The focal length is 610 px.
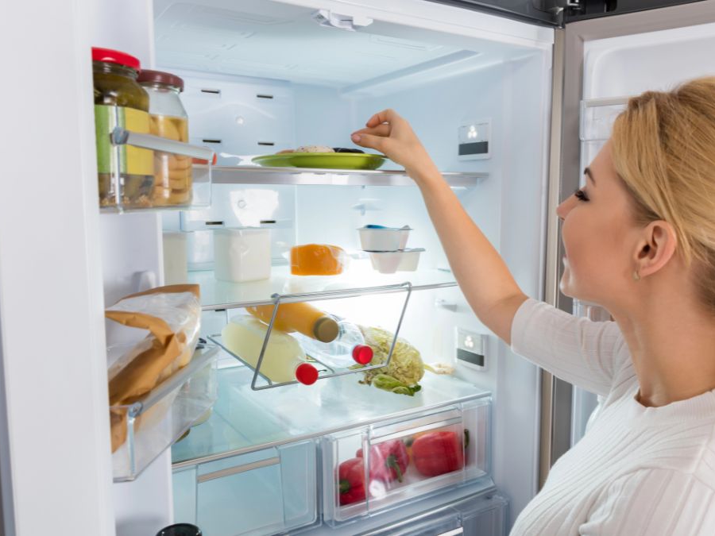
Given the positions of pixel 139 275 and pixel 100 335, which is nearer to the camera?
pixel 100 335

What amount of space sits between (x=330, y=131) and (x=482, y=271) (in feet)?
2.38

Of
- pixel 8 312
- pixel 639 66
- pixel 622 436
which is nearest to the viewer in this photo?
pixel 8 312

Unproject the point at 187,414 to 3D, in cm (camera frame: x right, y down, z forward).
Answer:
(-23, 19, 82)

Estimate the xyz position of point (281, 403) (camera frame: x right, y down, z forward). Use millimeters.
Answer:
(-178, 319, 1445)

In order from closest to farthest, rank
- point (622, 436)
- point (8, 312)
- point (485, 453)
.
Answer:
1. point (8, 312)
2. point (622, 436)
3. point (485, 453)

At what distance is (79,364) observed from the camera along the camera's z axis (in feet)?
1.59

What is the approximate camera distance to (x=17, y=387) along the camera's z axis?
46 centimetres

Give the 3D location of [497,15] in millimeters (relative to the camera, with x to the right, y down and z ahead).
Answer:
(271, -488, 1172)

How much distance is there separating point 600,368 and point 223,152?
0.98 metres

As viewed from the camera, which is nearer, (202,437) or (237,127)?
(202,437)

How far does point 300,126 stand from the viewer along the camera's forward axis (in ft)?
5.41

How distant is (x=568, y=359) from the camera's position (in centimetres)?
111

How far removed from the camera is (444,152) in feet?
5.12

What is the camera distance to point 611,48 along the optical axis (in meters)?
1.18

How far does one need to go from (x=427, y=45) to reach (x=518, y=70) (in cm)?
20

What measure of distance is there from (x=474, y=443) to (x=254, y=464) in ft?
1.83

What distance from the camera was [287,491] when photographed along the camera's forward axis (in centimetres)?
131

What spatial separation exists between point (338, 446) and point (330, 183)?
0.57 metres

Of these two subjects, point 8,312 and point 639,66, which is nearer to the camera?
point 8,312

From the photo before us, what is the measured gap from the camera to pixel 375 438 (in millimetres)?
1363

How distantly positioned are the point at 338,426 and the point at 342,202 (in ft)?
2.16

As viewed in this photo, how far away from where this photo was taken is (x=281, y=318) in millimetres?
1396
